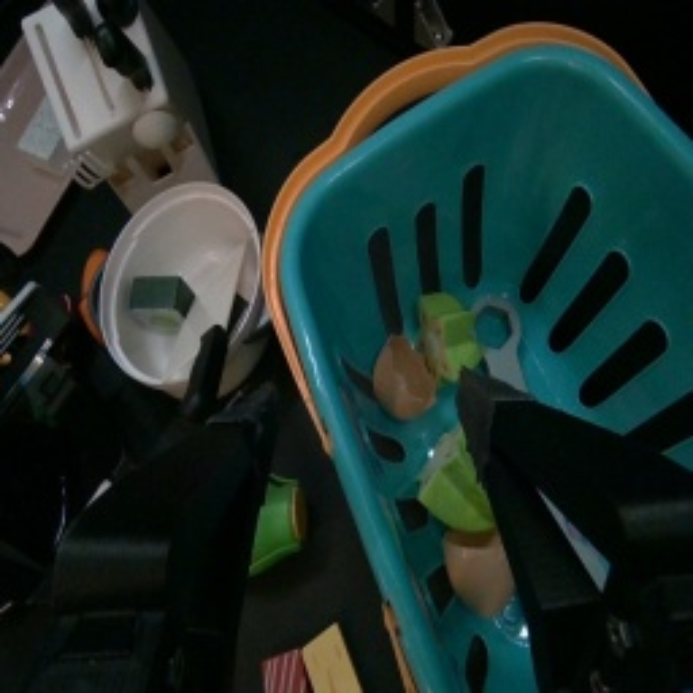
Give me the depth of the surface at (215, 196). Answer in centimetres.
roughly 33.4 centimetres
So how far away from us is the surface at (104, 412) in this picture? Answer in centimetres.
roughly 35.2 centimetres
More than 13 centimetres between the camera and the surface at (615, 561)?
no
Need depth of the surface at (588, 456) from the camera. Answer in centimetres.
roughly 8.6 centimetres
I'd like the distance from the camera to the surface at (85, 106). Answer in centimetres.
roughly 32.9 centimetres
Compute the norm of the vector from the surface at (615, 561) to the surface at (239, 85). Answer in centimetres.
roughly 47.5 centimetres
